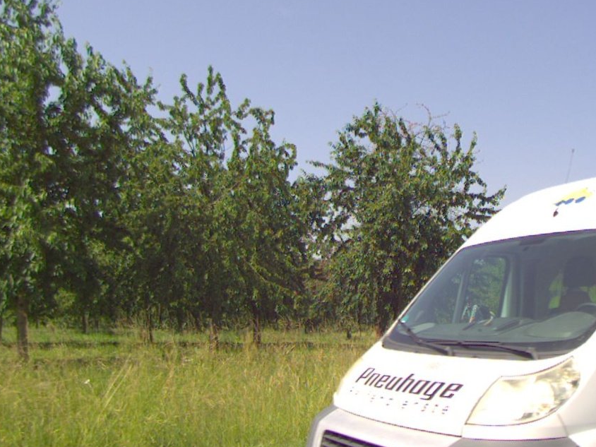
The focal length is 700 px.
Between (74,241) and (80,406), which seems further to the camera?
(74,241)

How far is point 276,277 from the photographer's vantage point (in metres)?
19.9

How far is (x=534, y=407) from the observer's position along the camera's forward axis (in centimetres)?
429

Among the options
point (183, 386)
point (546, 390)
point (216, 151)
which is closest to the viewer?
point (546, 390)

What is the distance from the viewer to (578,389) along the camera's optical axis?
409 cm

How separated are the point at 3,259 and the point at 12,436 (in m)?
8.99

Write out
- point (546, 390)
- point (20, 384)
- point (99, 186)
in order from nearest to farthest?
point (546, 390) → point (20, 384) → point (99, 186)

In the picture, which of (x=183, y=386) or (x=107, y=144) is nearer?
(x=183, y=386)

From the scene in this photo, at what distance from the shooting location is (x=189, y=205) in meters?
17.0

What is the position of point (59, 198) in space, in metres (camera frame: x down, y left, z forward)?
(-0.49, 5.24, 16.10)

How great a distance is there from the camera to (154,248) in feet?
55.1

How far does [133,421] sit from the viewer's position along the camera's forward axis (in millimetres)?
8848

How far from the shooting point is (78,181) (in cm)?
1514

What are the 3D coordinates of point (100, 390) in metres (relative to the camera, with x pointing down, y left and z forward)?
(2.25, 2.75, 9.79)

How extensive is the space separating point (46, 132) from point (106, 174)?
2982 millimetres

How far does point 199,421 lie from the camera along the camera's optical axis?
28.1 feet

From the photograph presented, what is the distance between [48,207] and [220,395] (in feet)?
28.4

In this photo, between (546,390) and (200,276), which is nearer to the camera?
(546,390)

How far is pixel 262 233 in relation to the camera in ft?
60.6

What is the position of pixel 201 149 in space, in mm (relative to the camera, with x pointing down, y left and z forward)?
(-1906, 2628, 19899)

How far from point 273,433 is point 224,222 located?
39.4 feet

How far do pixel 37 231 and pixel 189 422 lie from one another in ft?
21.6

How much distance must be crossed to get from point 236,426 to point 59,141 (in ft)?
30.5
